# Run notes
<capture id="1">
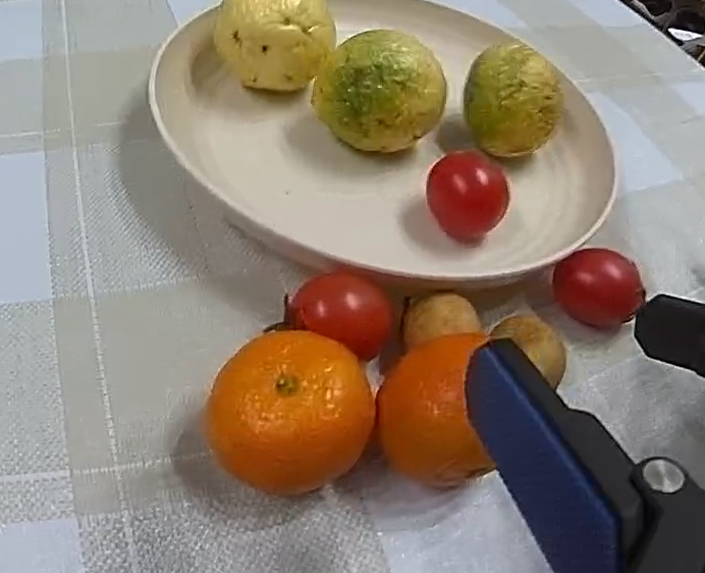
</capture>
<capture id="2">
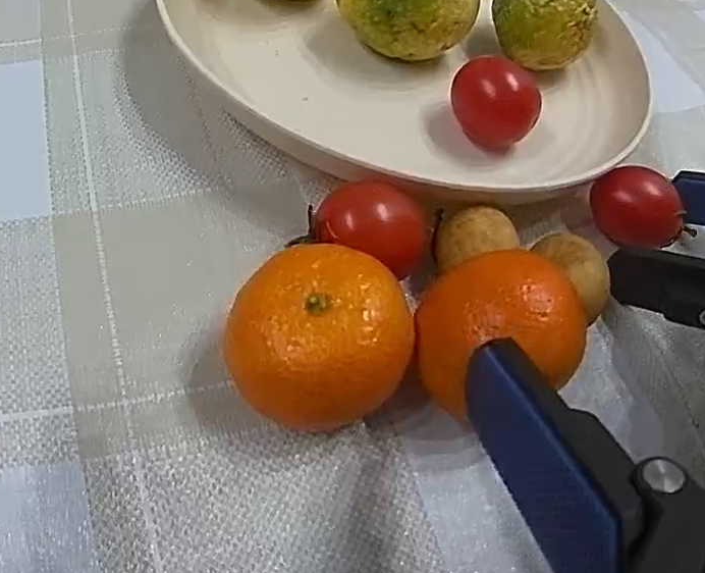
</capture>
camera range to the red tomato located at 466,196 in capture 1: 214 mm
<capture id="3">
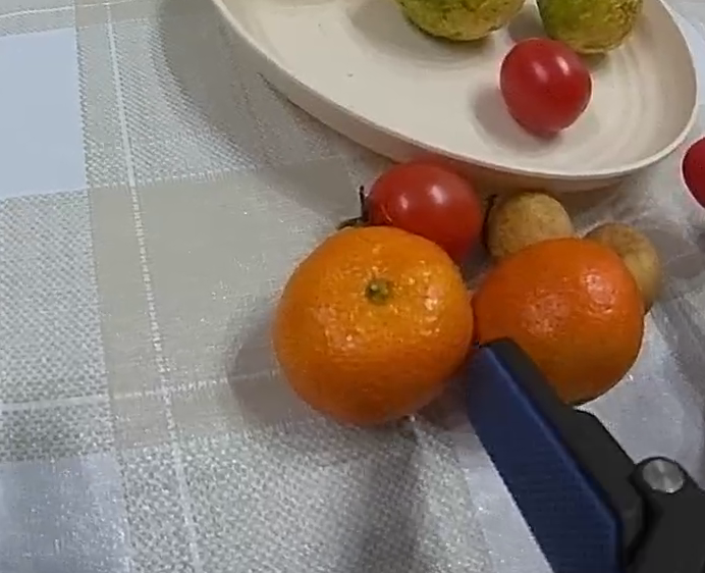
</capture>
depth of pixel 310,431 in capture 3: 139 mm
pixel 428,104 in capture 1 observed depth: 228 mm
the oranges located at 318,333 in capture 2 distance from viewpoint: 126 mm
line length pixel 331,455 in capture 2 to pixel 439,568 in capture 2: 39 mm
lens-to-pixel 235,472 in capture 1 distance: 146 mm
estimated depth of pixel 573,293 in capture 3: 124 mm
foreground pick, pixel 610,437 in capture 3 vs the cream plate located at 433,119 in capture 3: Pixel 610,437 in capture 3
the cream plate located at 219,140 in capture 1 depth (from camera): 241 mm
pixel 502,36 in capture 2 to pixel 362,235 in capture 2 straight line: 123 mm
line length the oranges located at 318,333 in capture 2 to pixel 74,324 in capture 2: 67 mm
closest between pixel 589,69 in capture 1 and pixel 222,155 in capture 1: Pixel 222,155 in capture 1
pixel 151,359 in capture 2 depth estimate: 149 mm
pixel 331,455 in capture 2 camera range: 147 mm
